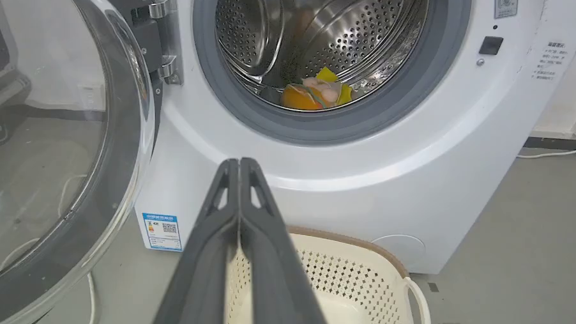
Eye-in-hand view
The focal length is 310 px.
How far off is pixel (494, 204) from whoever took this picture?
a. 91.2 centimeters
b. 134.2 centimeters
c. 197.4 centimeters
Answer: a
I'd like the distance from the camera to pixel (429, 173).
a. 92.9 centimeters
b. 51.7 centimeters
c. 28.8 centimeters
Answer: b
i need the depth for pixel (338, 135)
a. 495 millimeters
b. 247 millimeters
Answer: a
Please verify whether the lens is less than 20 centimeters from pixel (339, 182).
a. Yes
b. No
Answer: b
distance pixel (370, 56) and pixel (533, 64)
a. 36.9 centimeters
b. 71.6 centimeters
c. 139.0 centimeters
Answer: a
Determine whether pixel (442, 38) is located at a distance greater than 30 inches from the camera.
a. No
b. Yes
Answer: a
